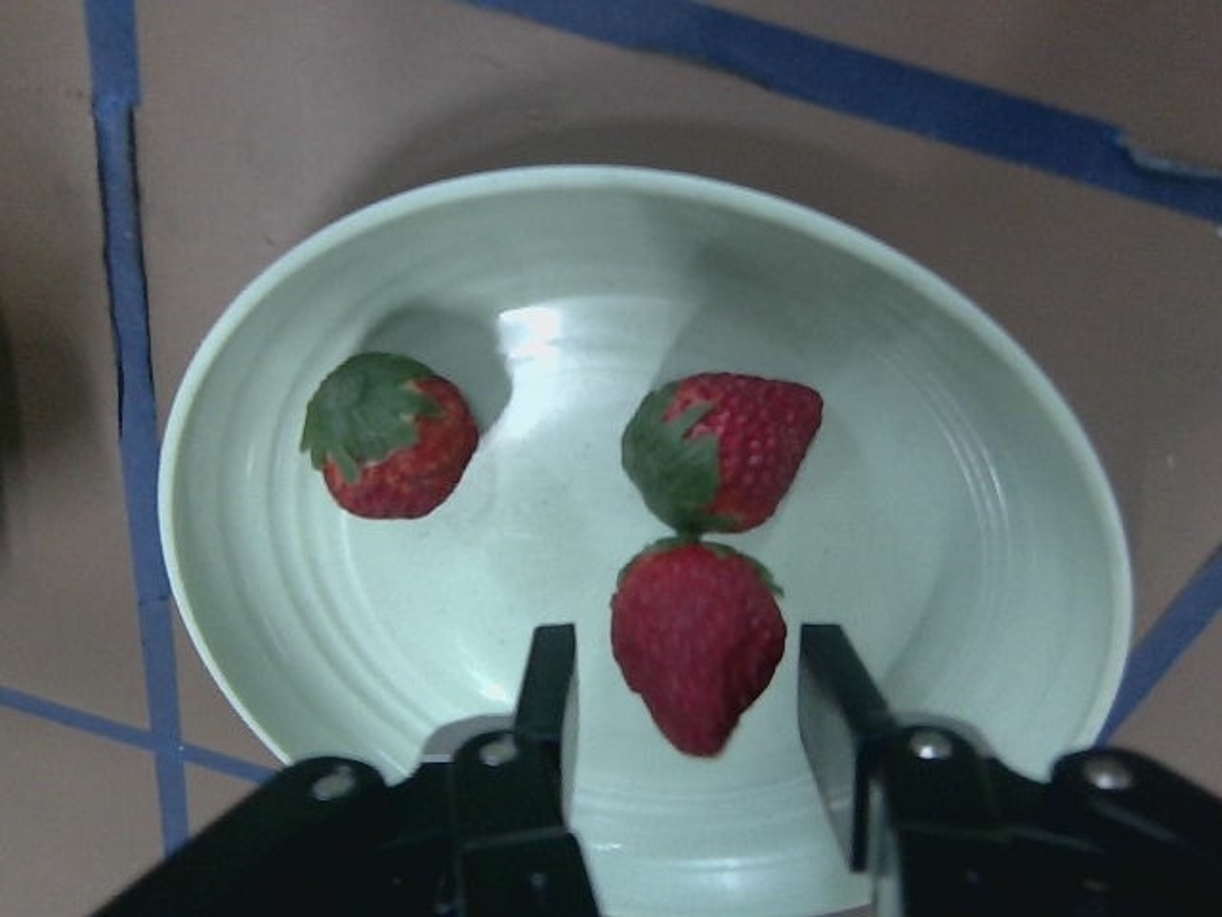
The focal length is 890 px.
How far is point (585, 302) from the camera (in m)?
0.163
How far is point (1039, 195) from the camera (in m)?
0.151
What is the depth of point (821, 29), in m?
0.142
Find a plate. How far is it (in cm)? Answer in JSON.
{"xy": [948, 524], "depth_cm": 17.6}
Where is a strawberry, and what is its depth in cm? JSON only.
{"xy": [388, 434], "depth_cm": 16.1}
